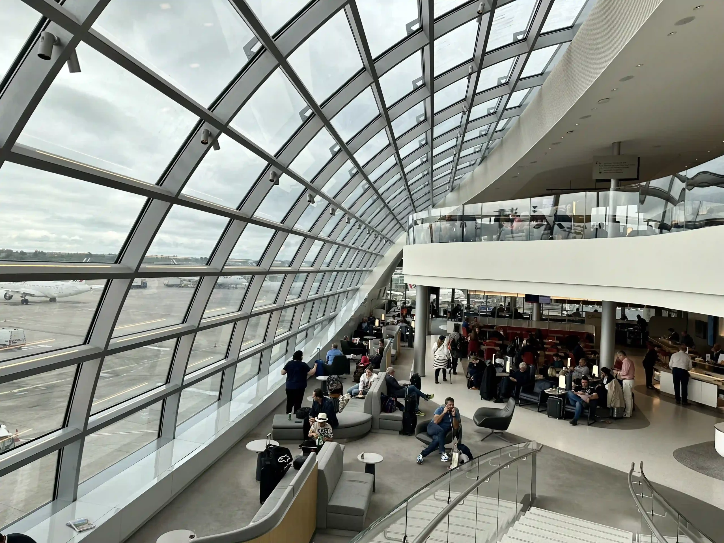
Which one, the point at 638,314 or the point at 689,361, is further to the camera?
the point at 638,314

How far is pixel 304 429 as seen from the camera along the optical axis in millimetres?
10992

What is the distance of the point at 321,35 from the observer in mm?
7109

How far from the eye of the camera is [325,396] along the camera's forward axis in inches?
453

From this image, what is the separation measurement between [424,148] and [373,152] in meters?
3.20

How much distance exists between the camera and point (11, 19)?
431 cm

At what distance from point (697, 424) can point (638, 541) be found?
7.51m

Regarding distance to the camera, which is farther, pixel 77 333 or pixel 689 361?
pixel 689 361

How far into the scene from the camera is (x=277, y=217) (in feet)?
40.8

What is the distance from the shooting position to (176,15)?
216 inches

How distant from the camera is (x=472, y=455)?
10.5 metres

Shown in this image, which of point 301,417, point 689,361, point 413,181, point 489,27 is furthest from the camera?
point 413,181

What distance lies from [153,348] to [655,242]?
10149 millimetres

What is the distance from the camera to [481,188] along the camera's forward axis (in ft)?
68.9

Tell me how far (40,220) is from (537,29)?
910cm

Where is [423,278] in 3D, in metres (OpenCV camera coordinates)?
(2.19, 0.25, 17.84)

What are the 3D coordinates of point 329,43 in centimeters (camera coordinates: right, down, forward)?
(-48, -339, 741)

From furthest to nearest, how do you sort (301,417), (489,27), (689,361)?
1. (689,361)
2. (301,417)
3. (489,27)

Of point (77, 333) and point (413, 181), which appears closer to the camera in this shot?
point (77, 333)

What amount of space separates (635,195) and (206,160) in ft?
29.1

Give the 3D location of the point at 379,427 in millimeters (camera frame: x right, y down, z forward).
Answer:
(424, 3739, 11992)

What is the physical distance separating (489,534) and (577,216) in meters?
8.30

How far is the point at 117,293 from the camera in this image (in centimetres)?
764
